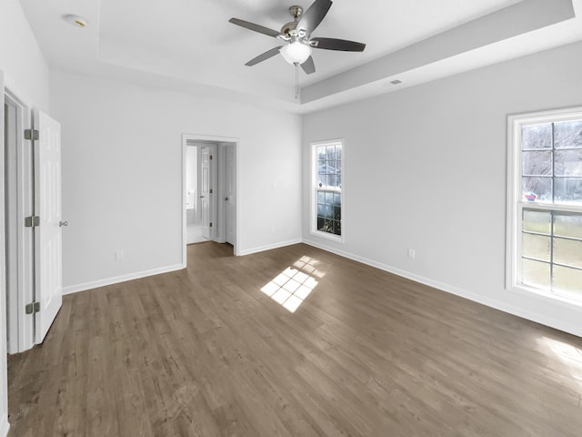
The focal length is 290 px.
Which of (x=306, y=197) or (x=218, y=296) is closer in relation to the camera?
(x=218, y=296)

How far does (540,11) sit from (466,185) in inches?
65.8

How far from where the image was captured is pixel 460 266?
3.53 metres

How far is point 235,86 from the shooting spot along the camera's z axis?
163 inches

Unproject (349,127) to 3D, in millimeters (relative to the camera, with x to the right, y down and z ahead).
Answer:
(988, -1525, 4867)

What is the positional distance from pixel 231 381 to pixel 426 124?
366cm

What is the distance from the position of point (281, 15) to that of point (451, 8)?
5.06 ft

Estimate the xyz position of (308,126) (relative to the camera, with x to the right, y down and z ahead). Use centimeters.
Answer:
(35, -183, 573)

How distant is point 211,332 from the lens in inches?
106

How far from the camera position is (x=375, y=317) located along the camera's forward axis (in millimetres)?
2996

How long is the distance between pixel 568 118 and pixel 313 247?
404cm

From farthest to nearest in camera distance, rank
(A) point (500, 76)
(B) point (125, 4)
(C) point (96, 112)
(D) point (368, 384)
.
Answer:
(C) point (96, 112) → (A) point (500, 76) → (B) point (125, 4) → (D) point (368, 384)

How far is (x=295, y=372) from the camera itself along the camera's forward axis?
214 cm

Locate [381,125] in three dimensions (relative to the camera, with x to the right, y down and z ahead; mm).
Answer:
(1361, -1402, 4344)

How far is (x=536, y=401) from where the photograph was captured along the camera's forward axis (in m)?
1.88

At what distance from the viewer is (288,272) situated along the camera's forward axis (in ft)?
14.2

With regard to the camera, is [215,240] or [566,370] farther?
[215,240]

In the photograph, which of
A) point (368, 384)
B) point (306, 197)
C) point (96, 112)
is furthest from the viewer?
point (306, 197)

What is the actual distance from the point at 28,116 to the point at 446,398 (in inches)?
149

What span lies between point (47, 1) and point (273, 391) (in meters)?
3.20

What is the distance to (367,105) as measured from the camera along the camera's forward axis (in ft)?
14.8

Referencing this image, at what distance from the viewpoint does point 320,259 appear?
16.4 feet

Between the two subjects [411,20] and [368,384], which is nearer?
[368,384]
